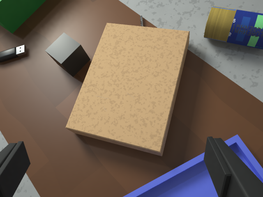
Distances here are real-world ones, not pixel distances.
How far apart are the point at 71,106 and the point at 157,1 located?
0.562 feet

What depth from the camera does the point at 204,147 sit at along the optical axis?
209 millimetres

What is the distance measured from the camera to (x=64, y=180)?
223mm

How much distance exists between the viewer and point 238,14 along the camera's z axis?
0.720 ft

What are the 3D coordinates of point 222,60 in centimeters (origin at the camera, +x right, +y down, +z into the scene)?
(9.7, -4.0, 24.0)

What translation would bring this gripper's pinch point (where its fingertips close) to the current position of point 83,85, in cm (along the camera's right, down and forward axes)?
(-4.2, -4.0, 12.4)

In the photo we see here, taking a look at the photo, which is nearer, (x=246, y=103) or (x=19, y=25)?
(x=246, y=103)

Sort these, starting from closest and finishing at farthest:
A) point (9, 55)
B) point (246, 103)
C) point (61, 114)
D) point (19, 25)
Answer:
point (246, 103) < point (61, 114) < point (9, 55) < point (19, 25)

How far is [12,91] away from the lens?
0.914ft

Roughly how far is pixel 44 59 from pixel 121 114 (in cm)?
14.1

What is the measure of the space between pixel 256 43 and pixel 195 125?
100mm

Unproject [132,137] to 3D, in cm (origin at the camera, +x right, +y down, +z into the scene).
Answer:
(0.1, 3.6, 20.4)

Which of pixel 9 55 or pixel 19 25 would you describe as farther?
pixel 19 25

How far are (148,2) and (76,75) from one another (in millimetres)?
133

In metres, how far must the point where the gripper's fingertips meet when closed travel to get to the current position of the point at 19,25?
0.29

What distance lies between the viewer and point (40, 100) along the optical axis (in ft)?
0.87

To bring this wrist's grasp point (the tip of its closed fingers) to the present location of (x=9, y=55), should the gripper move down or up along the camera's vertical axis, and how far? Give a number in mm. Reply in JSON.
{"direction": "up", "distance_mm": 82}

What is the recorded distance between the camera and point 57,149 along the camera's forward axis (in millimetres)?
237

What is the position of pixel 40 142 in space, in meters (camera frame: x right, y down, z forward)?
(-0.099, 0.048, 0.244)

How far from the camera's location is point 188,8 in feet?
0.91

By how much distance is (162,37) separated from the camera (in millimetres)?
240

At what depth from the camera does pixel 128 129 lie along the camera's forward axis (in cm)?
20.8

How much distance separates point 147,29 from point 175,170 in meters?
0.15

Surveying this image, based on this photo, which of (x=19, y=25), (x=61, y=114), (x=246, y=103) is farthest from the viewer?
(x=19, y=25)

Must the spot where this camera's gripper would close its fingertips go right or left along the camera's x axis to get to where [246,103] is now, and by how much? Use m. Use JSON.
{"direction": "right", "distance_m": 0.119}

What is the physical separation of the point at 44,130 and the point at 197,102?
16.6cm

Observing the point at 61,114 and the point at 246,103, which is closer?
the point at 246,103
